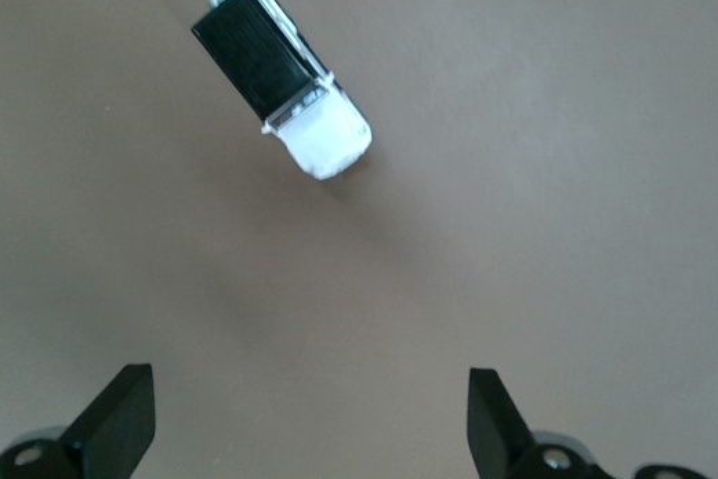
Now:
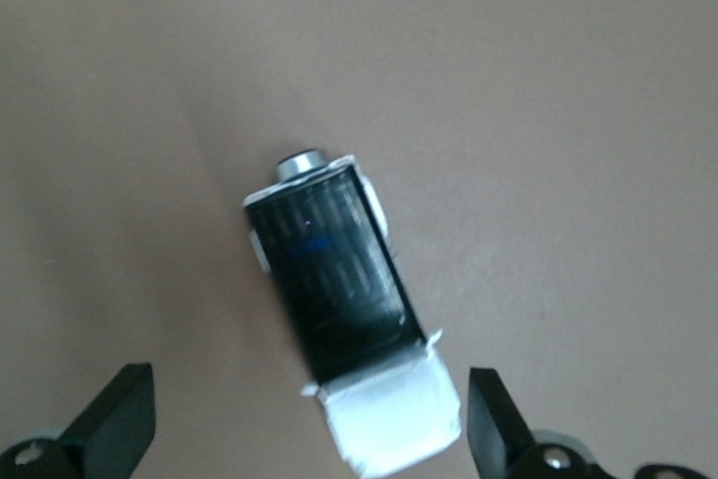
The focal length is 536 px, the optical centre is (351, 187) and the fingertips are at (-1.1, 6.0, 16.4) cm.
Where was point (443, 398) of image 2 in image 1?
[350, 117]
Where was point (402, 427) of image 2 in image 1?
[330, 141]
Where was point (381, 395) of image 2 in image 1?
[310, 123]
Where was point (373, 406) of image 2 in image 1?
[308, 132]
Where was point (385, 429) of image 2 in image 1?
[321, 145]
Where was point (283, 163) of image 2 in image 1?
out of view
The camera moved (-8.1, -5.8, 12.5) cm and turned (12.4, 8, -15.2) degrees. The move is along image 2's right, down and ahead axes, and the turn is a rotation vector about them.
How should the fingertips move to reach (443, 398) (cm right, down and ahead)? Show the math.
In image 1: (350, 117)
Lens distortion: small
Corrected for the turn = (350, 117) rotated by (-12.4, -8, 15.2) degrees = (279, 224)
Parallax in y = 224 - 398 = -174 px
Pixels from centre = 224 - 187 = 37 px
Depth = (focal length * move down - pixels from centre * move ahead) / parallax = (536 * (-5.8) - 37 * 12.5) / (-174) = (-3108.8 - 462.5) / (-174) = -3571.3 / (-174) = 20.5 cm
Right of the camera = (x - centre x) * depth / focal length = (443 - 351) * 20.5 / 536 = 3.5 cm
Down from the camera = (y - centre y) * depth / focal length = (398 - 187) * 20.5 / 536 = 8.1 cm
Offset = (right, down, depth) - fingertips = (3.5, 8.1, 20.5) - (-1.1, 6.0, 16.4) = (4.6, 2.1, 4.1) cm
Would closing now pinch that exact spot? no
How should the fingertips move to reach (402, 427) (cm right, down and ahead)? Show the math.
In image 1: (330, 141)
Lens distortion: small
Corrected for the turn = (330, 141) rotated by (-12.4, -8, 15.2) degrees = (252, 242)
Parallax in y = 242 - 427 = -185 px
Pixels from centre = 242 - 187 = 55 px
Depth = (focal length * move down - pixels from centre * move ahead) / parallax = (536 * (-5.8) - 55 * 12.5) / (-185) = (-3108.8 - 687.5) / (-185) = -3796.3 / (-185) = 20.5 cm
Right of the camera = (x - centre x) * depth / focal length = (402 - 351) * 20.5 / 536 = 2.0 cm
Down from the camera = (y - centre y) * depth / focal length = (427 - 187) * 20.5 / 536 = 9.2 cm
Offset = (right, down, depth) - fingertips = (2.0, 9.2, 20.5) - (-1.1, 6.0, 16.4) = (3.1, 3.2, 4.1) cm
Would closing now pinch that exact spot? no
